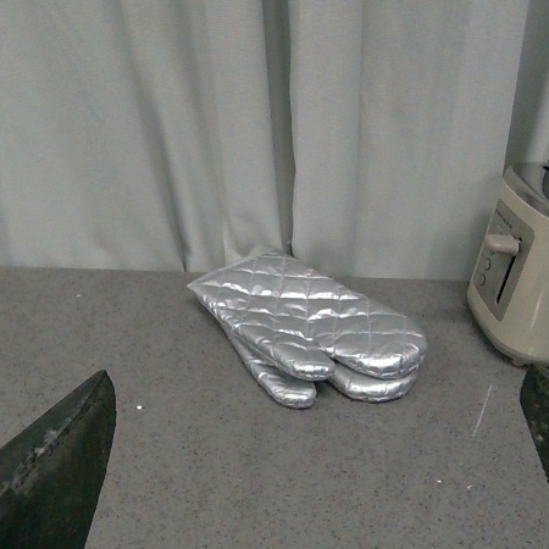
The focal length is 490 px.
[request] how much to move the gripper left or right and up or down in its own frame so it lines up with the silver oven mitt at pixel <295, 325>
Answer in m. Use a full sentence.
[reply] To center the silver oven mitt at pixel <295, 325> on the tool axis, the gripper moves 0.022 m right and 0.232 m down.
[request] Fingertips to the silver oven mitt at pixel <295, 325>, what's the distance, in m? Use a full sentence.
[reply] The gap between the jaw tips and the silver oven mitt at pixel <295, 325> is about 0.436 m.
